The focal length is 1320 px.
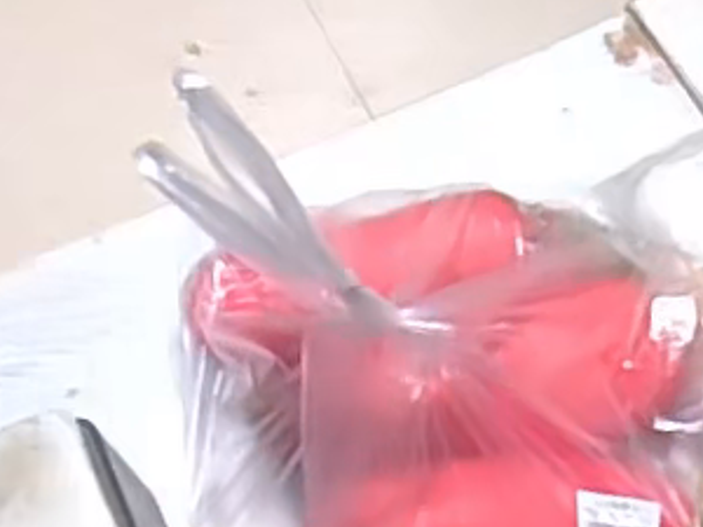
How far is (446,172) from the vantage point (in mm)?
713

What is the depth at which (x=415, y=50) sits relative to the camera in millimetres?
1800

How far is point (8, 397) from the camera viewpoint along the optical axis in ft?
2.195

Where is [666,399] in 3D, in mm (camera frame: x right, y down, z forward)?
(138, 60, 571)

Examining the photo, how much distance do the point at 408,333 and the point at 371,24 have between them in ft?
4.386

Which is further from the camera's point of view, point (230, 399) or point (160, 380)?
point (160, 380)

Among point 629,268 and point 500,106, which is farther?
point 500,106

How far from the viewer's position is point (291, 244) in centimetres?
48.2

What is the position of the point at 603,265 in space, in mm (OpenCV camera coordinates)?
(111, 1, 574)

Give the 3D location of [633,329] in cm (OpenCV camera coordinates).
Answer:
(12.3, 2.9, 56.8)

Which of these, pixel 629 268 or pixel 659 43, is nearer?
pixel 629 268

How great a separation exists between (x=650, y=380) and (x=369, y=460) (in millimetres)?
131

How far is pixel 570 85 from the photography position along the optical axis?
722 mm

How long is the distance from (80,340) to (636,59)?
0.337 meters

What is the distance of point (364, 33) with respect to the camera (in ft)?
5.933

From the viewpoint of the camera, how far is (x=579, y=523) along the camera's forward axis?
532 millimetres

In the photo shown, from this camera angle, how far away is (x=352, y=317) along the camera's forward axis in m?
0.510

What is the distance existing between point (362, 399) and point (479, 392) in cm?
4.8

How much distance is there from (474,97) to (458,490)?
272 mm

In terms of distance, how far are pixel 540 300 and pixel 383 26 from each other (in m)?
1.290

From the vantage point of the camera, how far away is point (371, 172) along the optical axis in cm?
72.3
